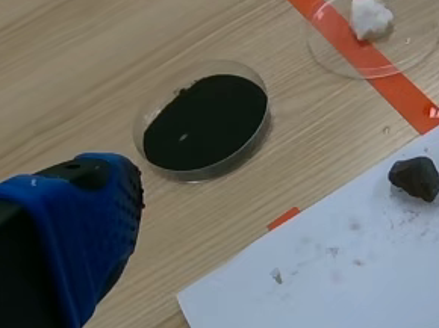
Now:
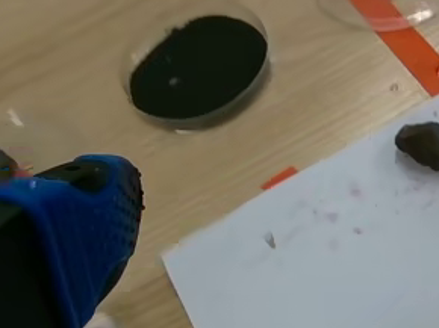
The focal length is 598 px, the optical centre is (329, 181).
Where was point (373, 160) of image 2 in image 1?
[369, 196]
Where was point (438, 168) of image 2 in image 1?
[430, 199]
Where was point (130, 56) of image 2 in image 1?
[143, 117]
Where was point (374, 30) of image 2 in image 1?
[365, 79]
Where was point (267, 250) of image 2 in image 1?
[274, 285]
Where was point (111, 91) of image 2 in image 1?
[126, 150]
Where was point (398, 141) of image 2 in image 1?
[392, 176]
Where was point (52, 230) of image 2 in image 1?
on the gripper
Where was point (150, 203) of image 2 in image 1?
[165, 249]
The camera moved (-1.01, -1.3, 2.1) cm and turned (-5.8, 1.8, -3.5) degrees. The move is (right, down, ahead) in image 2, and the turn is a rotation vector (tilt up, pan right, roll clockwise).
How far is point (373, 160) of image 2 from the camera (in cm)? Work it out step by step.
Match in image 1: (369, 196)
Lens distortion: small
Without the rotation = (369, 196) rotated by (5.8, -1.8, 3.5) degrees = (351, 137)
Shift in y = 137 - 160 = -23 px
Pixels from centre = 137 - 181 = -44 px
Depth = (focal length × move down - pixels from centre × move ahead) / shift = (598 × (-1.3) - (-44) × 2.1) / (-23) = (-777.4 - (-92.4)) / (-23) = -685 / (-23) = 29.8 cm
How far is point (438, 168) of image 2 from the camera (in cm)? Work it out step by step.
Match in image 1: (430, 199)
Lens distortion: small
Without the rotation = (430, 199) rotated by (5.8, -1.8, 3.5) degrees = (411, 144)
Shift in x = 411 - 438 = -27 px
Pixels from centre = 411 - 329 = 82 px
Depth = (focal length × move right - pixels from centre × move ahead) / shift = (598 × (-1.01) - 82 × 2.1) / (-27) = (-603.98 - 172.2) / (-27) = -776.18 / (-27) = 28.7 cm
